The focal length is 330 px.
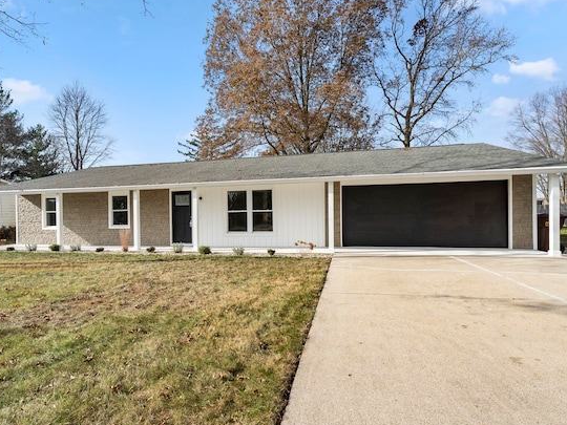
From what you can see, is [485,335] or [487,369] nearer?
[487,369]

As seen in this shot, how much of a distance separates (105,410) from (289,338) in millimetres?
1837

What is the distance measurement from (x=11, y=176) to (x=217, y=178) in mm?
27492

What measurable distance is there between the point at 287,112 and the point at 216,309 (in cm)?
1687

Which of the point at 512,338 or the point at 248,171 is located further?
the point at 248,171

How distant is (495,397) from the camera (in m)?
2.46

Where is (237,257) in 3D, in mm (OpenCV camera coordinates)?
(-1368, 1339, 9805)

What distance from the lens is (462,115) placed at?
69.2 feet

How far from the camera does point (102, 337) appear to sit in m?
3.58

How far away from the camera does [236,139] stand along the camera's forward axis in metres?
21.2

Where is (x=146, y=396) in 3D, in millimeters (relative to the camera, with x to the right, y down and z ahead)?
(-1018, 1361, 2432)

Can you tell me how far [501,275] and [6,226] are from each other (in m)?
24.0

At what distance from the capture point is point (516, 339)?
11.5 ft

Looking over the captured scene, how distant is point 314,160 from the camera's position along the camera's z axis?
13.0m

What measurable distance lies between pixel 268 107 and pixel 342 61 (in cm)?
558

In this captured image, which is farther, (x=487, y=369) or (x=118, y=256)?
(x=118, y=256)

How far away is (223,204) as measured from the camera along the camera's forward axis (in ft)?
39.3

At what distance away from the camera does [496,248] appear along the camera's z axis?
10.5 meters

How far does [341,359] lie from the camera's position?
310 cm

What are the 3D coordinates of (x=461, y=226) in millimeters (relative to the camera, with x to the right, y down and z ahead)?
(5701, 436, 10837)

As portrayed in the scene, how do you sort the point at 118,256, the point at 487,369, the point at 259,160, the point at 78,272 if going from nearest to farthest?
1. the point at 487,369
2. the point at 78,272
3. the point at 118,256
4. the point at 259,160

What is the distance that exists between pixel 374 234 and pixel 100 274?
27.3 feet

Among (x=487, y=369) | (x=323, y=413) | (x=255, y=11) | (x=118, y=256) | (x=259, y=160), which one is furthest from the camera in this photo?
(x=255, y=11)
